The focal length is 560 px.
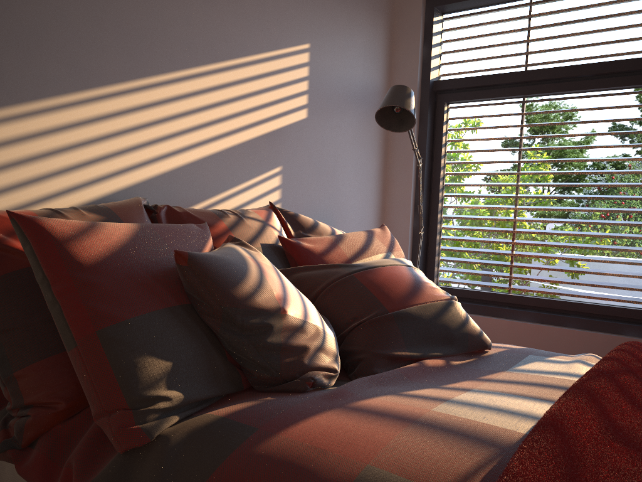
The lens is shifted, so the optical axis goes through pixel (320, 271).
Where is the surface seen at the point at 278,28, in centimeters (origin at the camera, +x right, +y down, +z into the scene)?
(-21, -117, 267)

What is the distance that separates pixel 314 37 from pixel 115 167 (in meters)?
1.41

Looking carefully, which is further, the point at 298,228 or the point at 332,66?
the point at 332,66

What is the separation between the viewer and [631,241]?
9.88 ft

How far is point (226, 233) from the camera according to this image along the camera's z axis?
6.68 feet

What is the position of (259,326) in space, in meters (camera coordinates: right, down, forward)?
(-0.16, 0.14, 1.47)

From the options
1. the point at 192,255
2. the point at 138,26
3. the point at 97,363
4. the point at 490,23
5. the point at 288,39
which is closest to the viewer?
the point at 97,363

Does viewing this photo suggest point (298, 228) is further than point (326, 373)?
Yes

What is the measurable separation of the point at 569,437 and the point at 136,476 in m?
0.88

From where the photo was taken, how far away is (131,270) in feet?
4.54

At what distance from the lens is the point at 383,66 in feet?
11.5

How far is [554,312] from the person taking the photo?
10.6 feet

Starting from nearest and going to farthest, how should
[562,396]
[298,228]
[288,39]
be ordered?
[562,396] → [298,228] → [288,39]

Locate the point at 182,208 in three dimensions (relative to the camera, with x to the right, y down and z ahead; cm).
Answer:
(-50, -23, 201)

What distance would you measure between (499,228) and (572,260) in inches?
18.0

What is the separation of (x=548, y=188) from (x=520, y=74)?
0.68 meters

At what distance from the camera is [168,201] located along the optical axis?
2238mm

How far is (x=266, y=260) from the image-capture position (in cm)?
183

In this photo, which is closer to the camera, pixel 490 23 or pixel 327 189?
pixel 327 189

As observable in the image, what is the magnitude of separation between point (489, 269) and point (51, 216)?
2.63 meters

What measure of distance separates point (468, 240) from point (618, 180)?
907 mm

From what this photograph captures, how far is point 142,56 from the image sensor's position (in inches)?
81.8

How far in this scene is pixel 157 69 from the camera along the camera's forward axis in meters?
2.13
